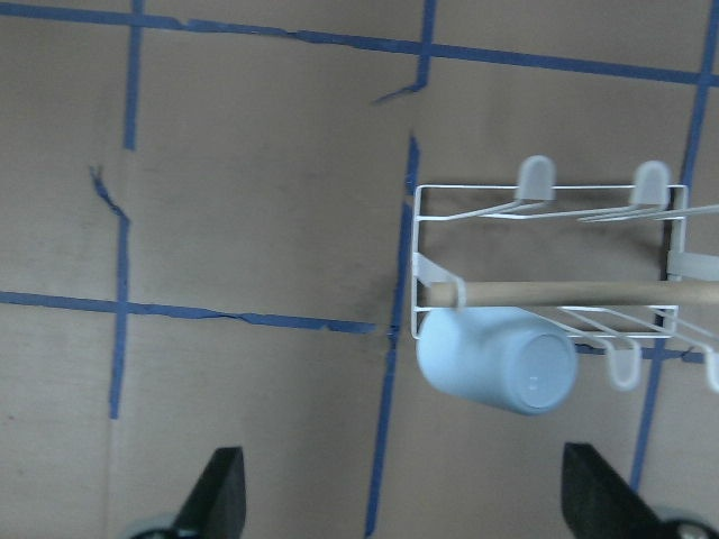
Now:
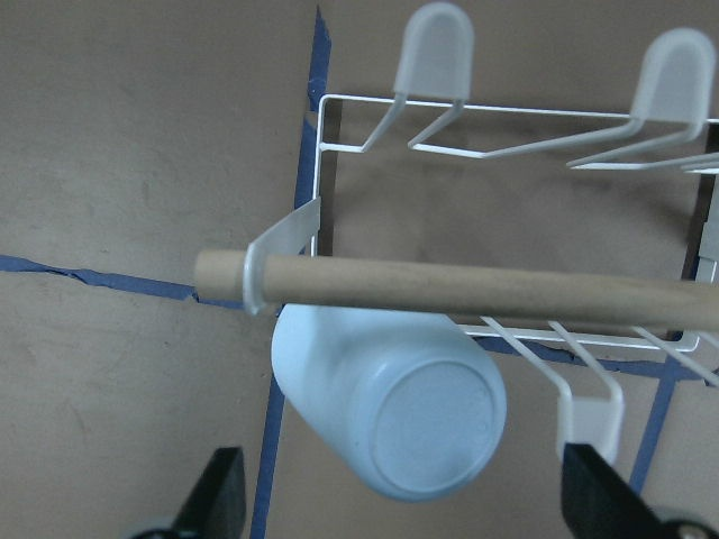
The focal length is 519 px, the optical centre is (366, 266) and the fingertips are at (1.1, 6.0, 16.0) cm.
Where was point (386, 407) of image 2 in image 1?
[519, 360]
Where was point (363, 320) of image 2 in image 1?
[492, 318]
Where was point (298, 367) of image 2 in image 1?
[448, 351]
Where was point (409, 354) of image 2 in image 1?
[527, 331]
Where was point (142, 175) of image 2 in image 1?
[292, 245]
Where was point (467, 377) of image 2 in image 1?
[557, 343]
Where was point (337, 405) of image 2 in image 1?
[488, 364]
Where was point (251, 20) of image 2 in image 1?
[366, 140]
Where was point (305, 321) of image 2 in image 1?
[447, 325]
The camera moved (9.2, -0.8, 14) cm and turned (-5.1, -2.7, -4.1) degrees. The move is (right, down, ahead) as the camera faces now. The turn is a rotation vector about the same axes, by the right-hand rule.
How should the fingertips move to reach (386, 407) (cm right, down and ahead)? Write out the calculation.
Same point in image 1: (519, 360)
Lens distortion: small
Without the rotation = (519, 360) rotated by (5.1, 2.7, 4.1) degrees = (538, 326)
Shift in x = 538 - 386 = 152 px
Pixels from centre = 538 - 366 = 172 px
Depth = (focal length · move right - pixels from centre · move ahead) / shift = (519 · 9.2 - 172 · 14) / 152 = (4774.8 - 2408) / 152 = 2366.8 / 152 = 15.6 cm
Right of the camera = (x - centre x) · depth / focal length = (386 - 366) · 15.6 / 519 = 0.6 cm
Down from the camera = (y - centre y) · depth / focal length = (407 - 266) · 15.6 / 519 = 4.2 cm
From the fingertips = (right, down, depth) - fingertips = (0.6, 4.2, 15.6) - (1.1, 6.0, 16.0) = (-0.5, -1.8, -0.4) cm
Would the fingertips close on that exact spot? no
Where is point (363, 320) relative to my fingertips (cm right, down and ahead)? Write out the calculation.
Same point in image 1: (492, 318)
Lens distortion: small
Without the rotation = (492, 318) rotated by (5.1, 2.7, 4.1) degrees = (515, 282)
Shift in x = 515 - 363 = 152 px
Pixels from centre = 515 - 366 = 149 px
Depth = (focal length · move right - pixels from centre · move ahead) / shift = (519 · 9.2 - 149 · 14) / 152 = (4774.8 - 2086) / 152 = 2688.8 / 152 = 17.7 cm
Right of the camera = (x - centre x) · depth / focal length = (363 - 366) · 17.7 / 519 = -0.1 cm
Down from the camera = (y - centre y) · depth / focal length = (320 - 266) · 17.7 / 519 = 1.8 cm
From the fingertips = (right, down, depth) - fingertips = (-0.1, 1.8, 17.7) - (1.1, 6.0, 16.0) = (-1.2, -4.2, 1.7) cm
Would the fingertips close on that exact spot? no
